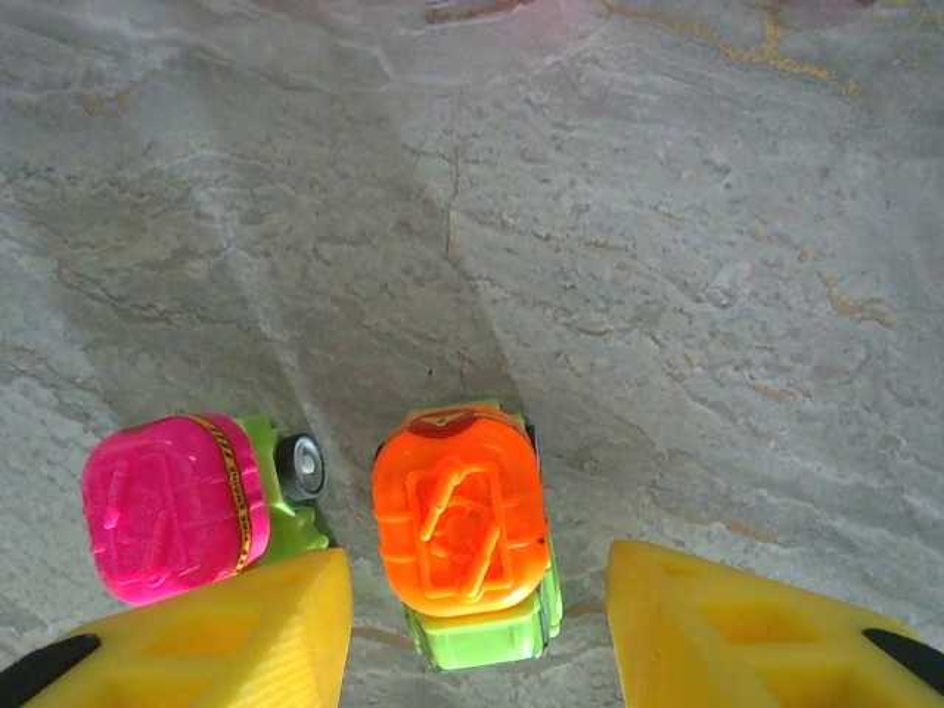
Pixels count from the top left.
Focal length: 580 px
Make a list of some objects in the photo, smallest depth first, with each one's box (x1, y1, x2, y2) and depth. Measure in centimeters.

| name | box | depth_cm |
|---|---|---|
| orange toy truck | [373, 400, 562, 670] | 8.1 |
| pink toy truck | [81, 414, 329, 606] | 8.8 |

